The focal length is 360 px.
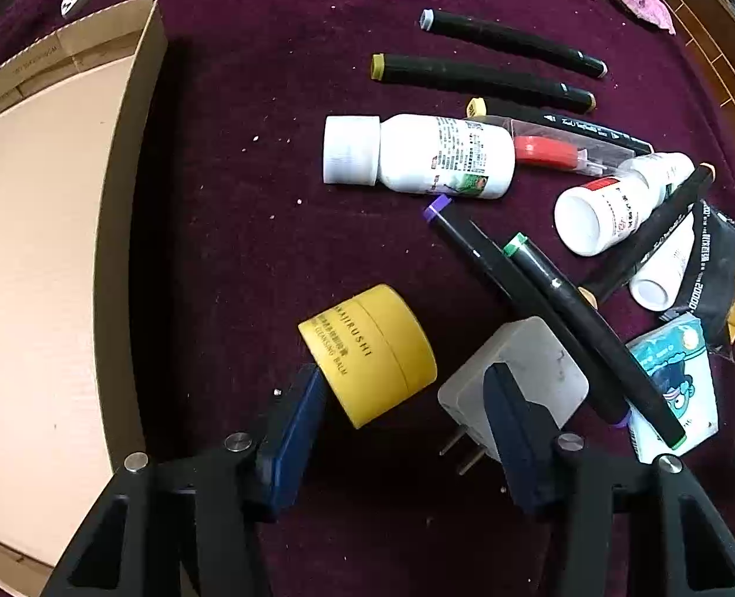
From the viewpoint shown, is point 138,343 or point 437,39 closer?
point 138,343

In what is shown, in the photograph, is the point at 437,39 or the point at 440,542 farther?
the point at 437,39

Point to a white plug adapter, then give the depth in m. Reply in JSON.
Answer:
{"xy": [540, 361], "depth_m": 0.120}

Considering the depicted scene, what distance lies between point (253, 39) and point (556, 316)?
0.22m

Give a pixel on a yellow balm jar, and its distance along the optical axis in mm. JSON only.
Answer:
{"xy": [370, 354], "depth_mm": 105}

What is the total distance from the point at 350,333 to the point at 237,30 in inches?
7.48

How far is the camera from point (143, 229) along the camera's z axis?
136mm

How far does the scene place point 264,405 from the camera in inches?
5.22

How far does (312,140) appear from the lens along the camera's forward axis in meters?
0.15

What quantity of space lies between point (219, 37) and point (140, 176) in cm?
9.8

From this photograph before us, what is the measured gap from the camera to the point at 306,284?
143 millimetres

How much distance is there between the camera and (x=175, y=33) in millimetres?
155

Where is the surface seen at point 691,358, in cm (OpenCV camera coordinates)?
(16.3, 3.4, 12.6)

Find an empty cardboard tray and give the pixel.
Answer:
[47, 267]

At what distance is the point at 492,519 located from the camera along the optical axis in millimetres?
135

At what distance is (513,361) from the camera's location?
0.392ft

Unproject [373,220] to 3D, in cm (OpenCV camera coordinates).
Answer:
(0.2, -3.3, 15.1)

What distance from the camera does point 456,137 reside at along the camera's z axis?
12.8cm

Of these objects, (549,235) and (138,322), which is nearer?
(138,322)

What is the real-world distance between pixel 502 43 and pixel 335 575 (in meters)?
0.31
